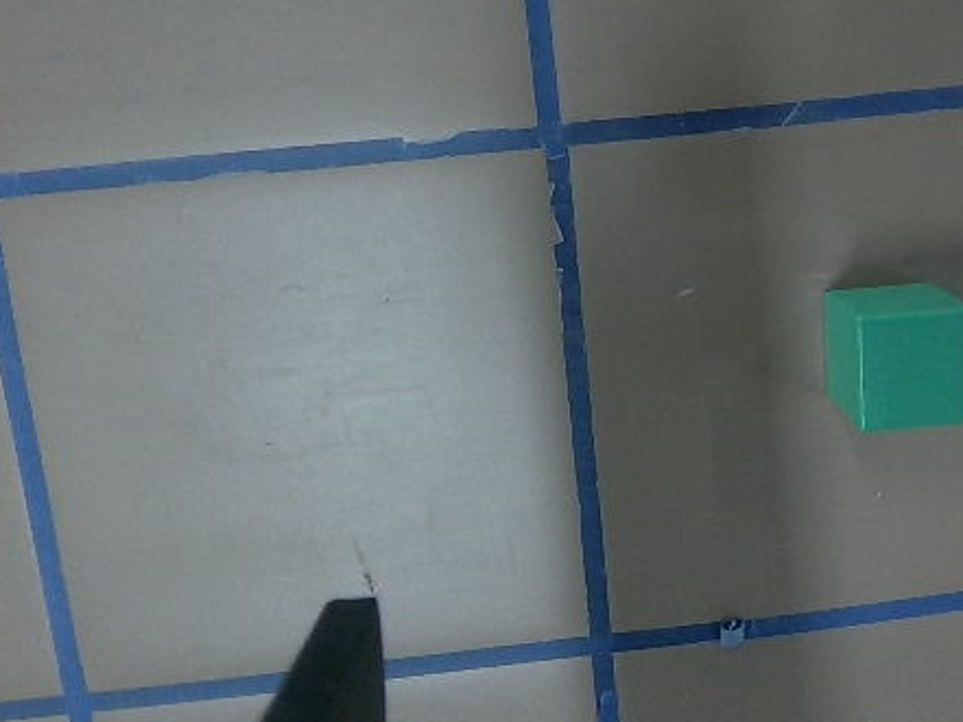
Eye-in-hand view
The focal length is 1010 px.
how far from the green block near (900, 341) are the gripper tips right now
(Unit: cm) 26.6
